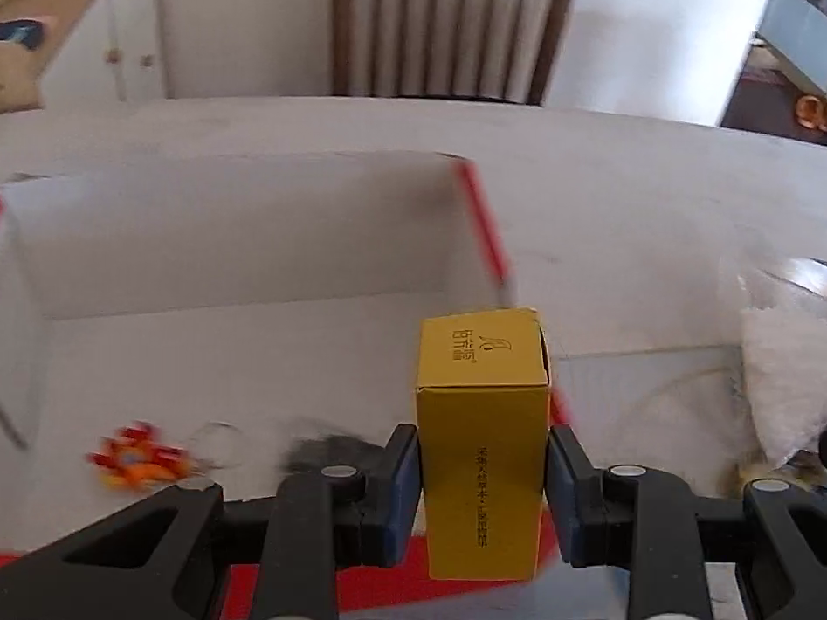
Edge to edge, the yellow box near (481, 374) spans 2.8 cm.
